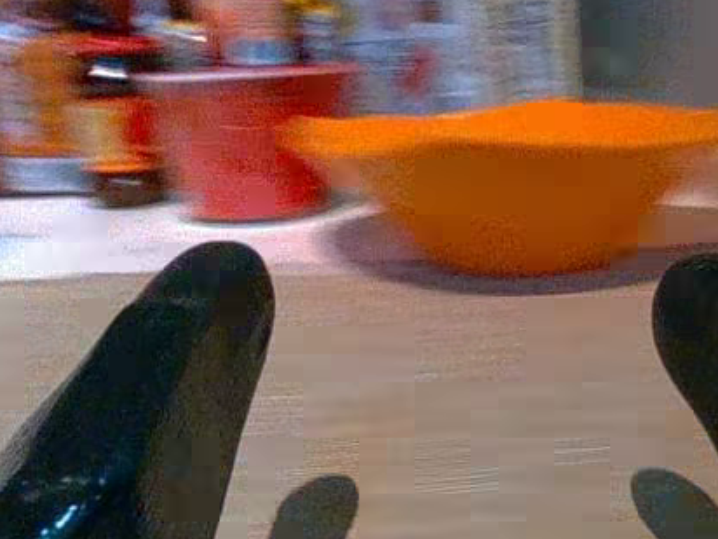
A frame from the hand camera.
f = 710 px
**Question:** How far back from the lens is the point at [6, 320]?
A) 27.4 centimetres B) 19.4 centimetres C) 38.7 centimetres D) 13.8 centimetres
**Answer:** A

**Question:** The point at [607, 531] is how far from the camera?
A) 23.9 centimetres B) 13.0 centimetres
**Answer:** B

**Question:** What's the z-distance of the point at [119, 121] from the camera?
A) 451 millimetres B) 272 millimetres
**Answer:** A

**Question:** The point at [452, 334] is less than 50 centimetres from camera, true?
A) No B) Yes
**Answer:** B

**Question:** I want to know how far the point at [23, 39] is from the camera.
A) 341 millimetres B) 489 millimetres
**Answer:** B

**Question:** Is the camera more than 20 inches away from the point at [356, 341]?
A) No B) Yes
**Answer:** A

